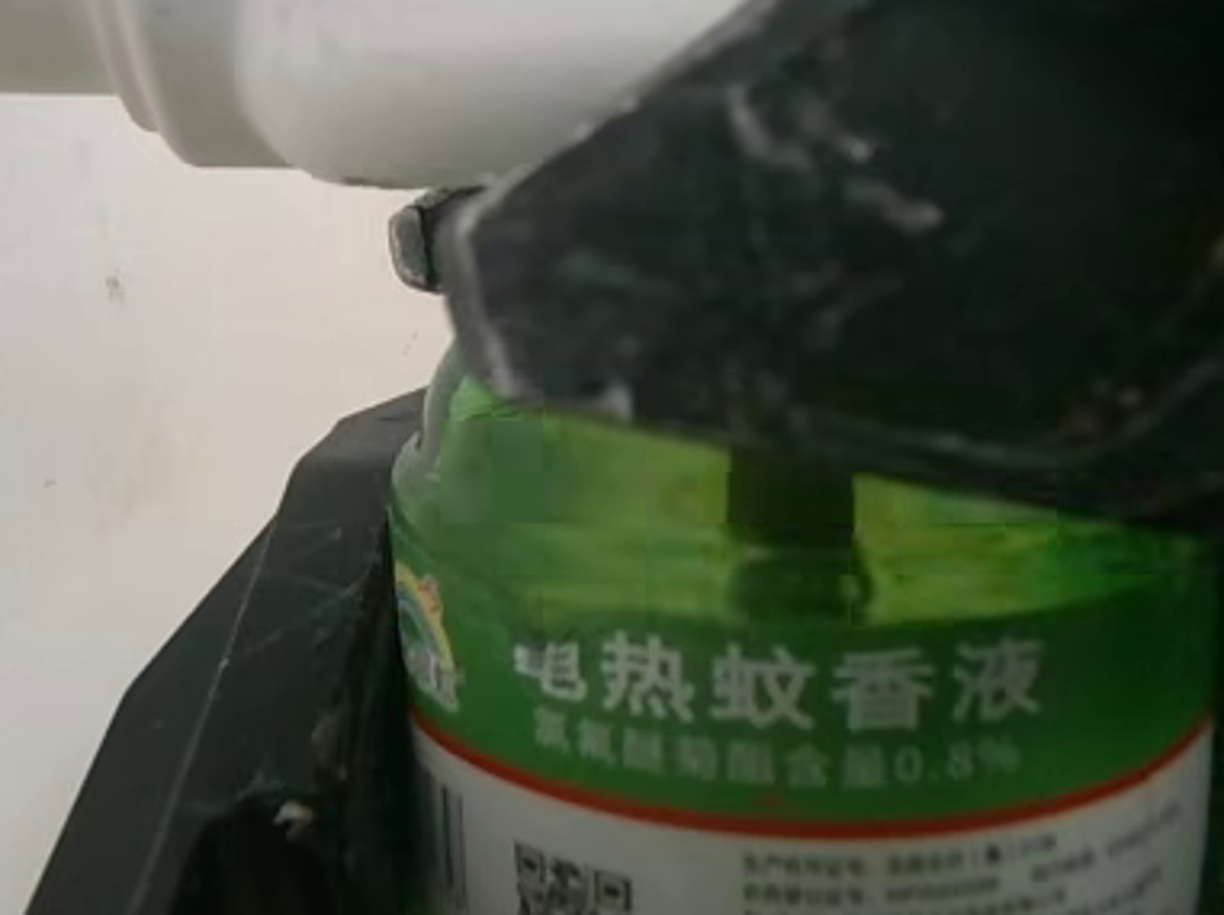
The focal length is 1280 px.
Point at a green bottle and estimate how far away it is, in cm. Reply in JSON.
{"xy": [814, 765], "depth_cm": 5.5}
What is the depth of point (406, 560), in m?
0.06
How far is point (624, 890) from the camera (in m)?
0.06
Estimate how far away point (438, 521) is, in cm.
6.2
